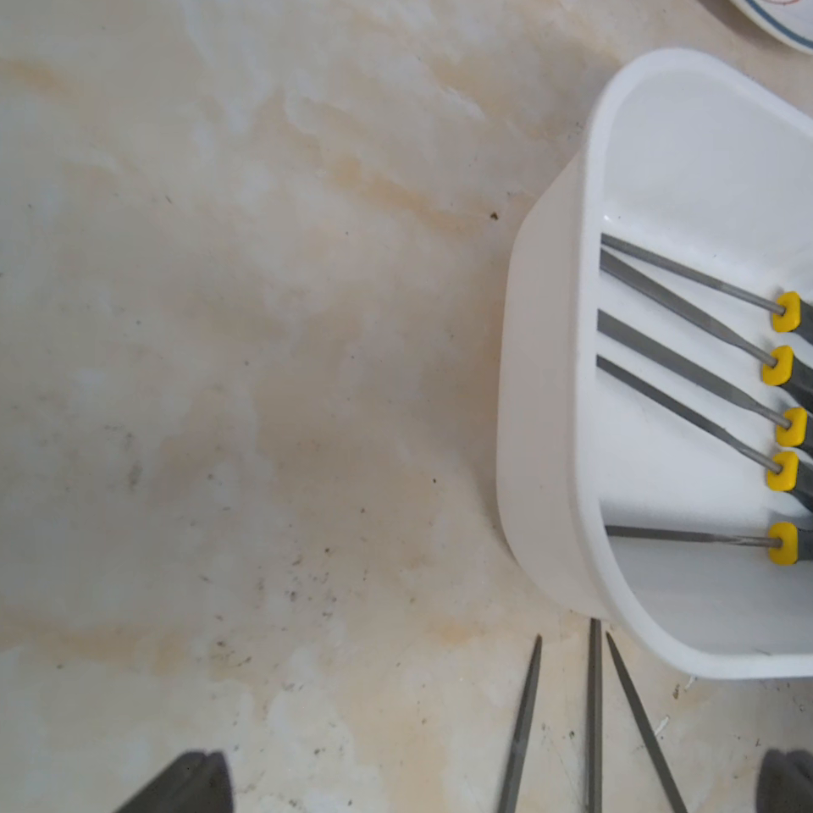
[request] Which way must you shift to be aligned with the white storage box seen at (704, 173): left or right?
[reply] Right.
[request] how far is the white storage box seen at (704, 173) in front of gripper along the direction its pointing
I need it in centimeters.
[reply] Around 15.4 centimeters.
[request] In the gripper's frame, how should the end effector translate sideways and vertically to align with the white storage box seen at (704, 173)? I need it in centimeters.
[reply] 8.3 centimeters to the right, then 7.4 centimeters up.
